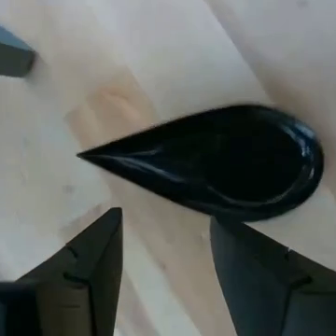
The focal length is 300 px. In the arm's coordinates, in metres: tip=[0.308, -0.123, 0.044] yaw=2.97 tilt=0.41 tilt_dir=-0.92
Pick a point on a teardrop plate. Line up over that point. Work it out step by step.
Teardrop plate: at (220, 163)
Where the gripper would land: (186, 207)
Error right in the image: about 0.016 m
Error up in the image: about 0.021 m
Image right, in the arm's axes = (cos(yaw), sin(yaw)) = (cos(2.97), sin(2.97)) = (-0.985, 0.171)
Image up, in the arm's axes = (-sin(yaw), cos(yaw)) = (-0.171, -0.985)
Move = error right * image right + error up * image up = 0.016 * (-0.985, 0.171) + 0.021 * (-0.171, -0.985) = (-0.019, -0.018) m
Goal = tip + move = (0.308, -0.123) + (-0.019, -0.018) = (0.289, -0.141) m
Length of the move = sqrt((-0.019)^2 + (-0.018)^2) = 0.026 m
Lined up before moving (within 0.02 m)? 0.026 >= 0.02, so no
